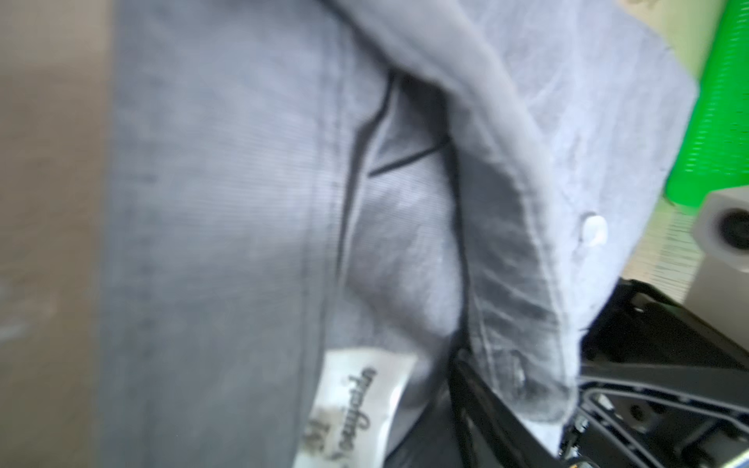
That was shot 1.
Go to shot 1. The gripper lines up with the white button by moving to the right.
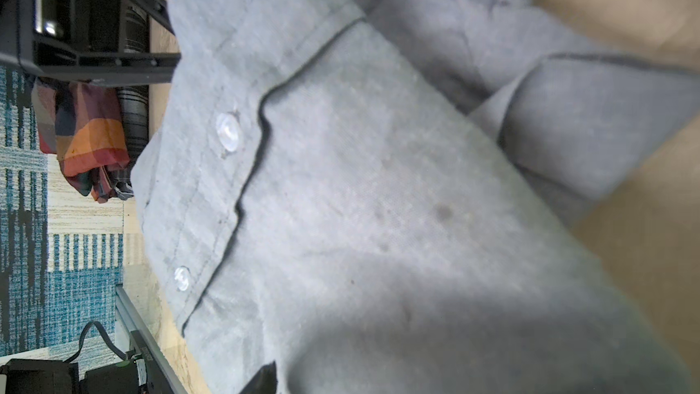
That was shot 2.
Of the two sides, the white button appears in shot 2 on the left.
